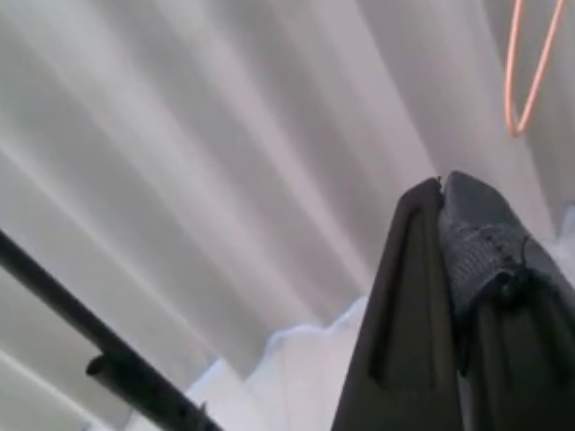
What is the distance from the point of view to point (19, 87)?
114.4cm

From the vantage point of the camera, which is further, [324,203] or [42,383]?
[42,383]

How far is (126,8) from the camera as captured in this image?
1.078m

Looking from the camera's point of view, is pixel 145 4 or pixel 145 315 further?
pixel 145 315

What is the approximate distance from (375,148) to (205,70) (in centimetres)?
38.3

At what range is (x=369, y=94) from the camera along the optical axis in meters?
1.204

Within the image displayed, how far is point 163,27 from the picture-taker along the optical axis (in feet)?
3.612

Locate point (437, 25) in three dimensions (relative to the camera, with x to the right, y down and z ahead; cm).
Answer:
(28.2, -36.0, 112.5)

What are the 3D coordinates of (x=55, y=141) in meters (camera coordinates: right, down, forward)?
(-0.417, -0.136, 1.204)

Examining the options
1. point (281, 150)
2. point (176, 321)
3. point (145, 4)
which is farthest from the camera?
point (176, 321)

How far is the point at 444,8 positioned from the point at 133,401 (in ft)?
2.771

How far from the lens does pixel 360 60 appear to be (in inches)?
45.58

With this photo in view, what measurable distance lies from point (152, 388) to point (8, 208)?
0.746m

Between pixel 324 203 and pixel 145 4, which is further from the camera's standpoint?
pixel 324 203

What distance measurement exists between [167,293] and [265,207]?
0.948ft

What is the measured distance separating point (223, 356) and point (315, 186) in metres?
0.505

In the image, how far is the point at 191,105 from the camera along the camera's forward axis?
1191mm

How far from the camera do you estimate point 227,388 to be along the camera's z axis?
1574mm

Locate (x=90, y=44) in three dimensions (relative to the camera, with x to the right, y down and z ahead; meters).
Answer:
(-0.328, -0.293, 1.111)

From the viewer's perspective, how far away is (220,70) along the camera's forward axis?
1151 mm

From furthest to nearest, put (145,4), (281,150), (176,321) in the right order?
(176,321) > (281,150) > (145,4)

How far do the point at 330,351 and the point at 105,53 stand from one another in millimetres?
830

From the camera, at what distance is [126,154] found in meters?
1.254
